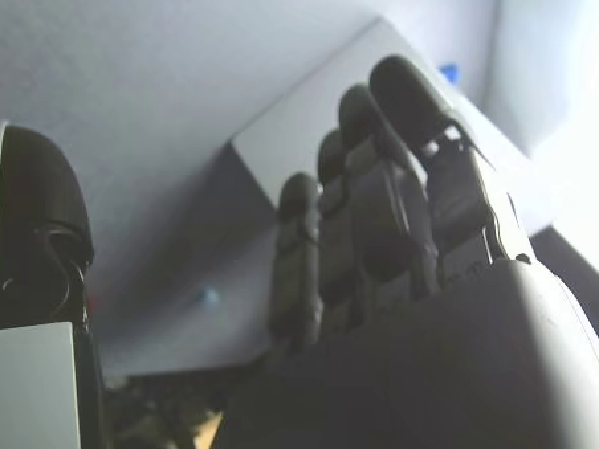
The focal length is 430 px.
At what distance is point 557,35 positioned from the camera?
364 millimetres

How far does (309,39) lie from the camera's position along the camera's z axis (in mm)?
301

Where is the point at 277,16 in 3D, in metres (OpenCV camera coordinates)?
(-0.013, -0.125, 0.274)

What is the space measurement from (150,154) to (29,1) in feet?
0.391

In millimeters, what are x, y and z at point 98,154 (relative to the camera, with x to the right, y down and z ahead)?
(-125, -43, 280)

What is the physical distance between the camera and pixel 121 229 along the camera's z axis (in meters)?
0.348

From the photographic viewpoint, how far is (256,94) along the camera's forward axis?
315mm

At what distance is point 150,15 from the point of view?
23.0 centimetres

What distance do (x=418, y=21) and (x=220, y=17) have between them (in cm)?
17.4

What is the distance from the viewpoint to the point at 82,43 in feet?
0.730

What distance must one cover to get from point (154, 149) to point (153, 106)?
0.115 ft

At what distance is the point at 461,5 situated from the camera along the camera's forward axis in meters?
0.367

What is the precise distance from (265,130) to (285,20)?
7.6cm

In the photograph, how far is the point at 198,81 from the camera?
0.278m

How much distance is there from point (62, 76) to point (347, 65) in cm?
18.2

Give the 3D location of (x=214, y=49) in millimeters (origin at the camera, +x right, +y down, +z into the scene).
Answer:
(-50, -103, 267)

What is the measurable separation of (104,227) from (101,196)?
0.118ft

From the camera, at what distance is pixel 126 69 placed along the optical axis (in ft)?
0.806
